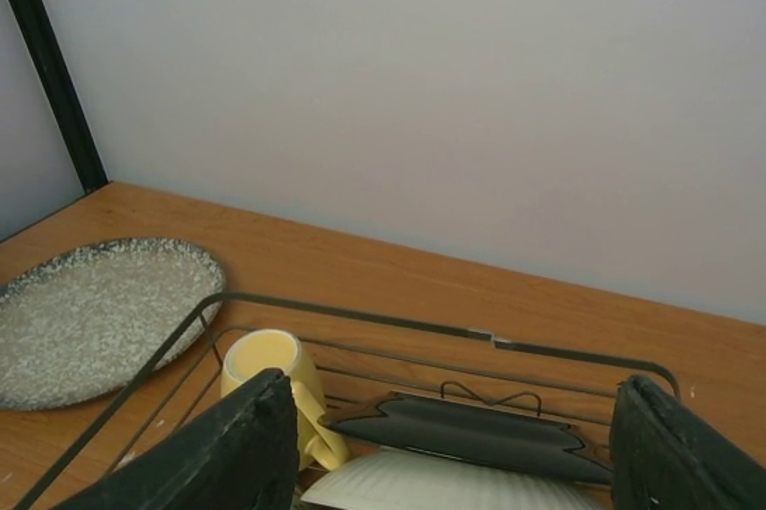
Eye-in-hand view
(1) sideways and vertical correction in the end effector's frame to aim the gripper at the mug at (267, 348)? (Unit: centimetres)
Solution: 14.5 cm left, then 22.1 cm down
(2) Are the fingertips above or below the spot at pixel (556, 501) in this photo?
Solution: above
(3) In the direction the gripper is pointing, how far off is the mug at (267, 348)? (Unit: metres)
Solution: about 0.251 m
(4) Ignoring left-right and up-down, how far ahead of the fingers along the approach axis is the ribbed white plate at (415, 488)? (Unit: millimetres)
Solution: about 104 mm
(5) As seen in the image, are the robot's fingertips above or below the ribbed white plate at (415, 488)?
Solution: above
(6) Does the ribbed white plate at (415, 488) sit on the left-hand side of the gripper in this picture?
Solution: yes
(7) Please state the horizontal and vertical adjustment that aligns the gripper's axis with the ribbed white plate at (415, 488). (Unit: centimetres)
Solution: 1.9 cm left, then 17.6 cm down
